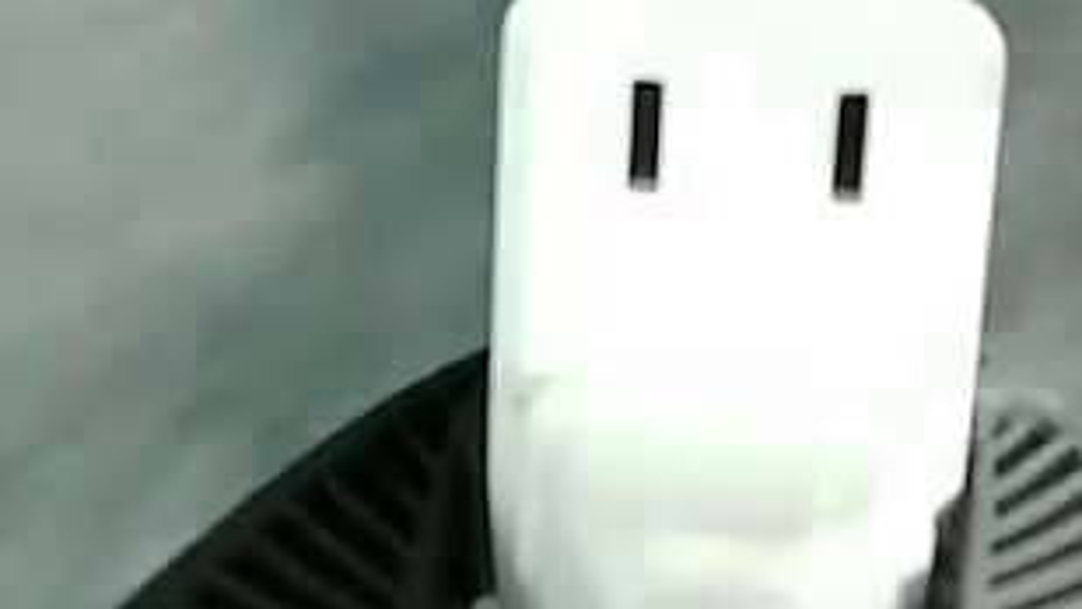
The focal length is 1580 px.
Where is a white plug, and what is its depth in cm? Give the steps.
Location: (751, 145)
Opposite edges: (491, 423), (967, 442)
Size in pixels = sqrt((967 - 491)^2 + (442 - 423)^2) = 476 px
Real size ≈ 3.2 cm
Depth = focal length * real size / size in pixels = 1580 * 3.2 / 476 = 10.6 cm
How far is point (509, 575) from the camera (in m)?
0.11
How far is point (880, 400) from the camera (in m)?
0.10
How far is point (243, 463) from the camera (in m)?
0.13
